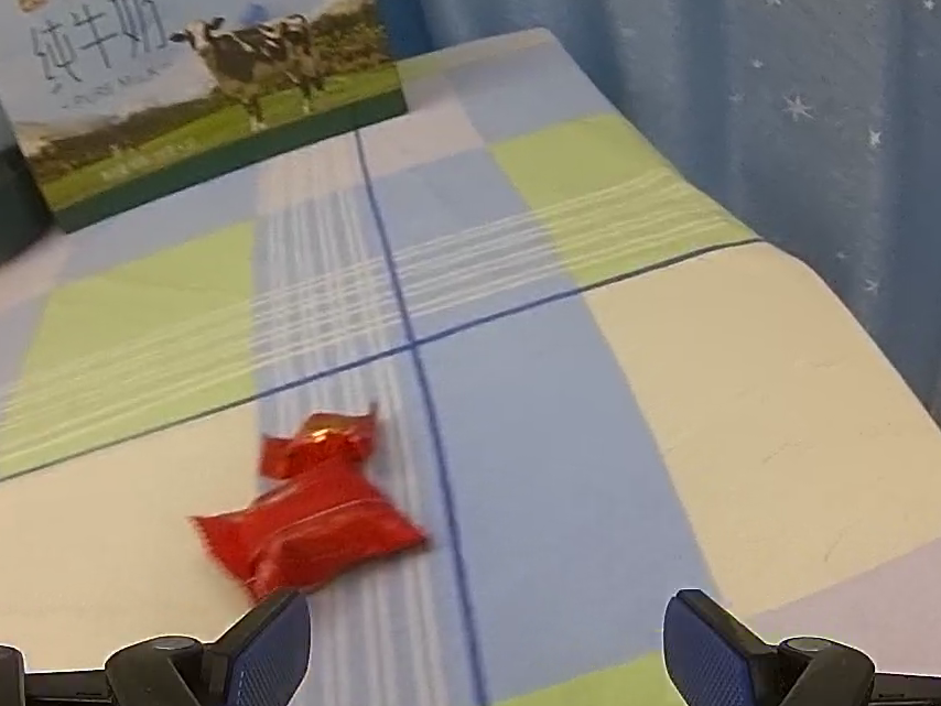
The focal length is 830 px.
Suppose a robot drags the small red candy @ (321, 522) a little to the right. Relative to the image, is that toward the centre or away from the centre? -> toward the centre
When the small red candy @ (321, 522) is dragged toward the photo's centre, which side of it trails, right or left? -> left
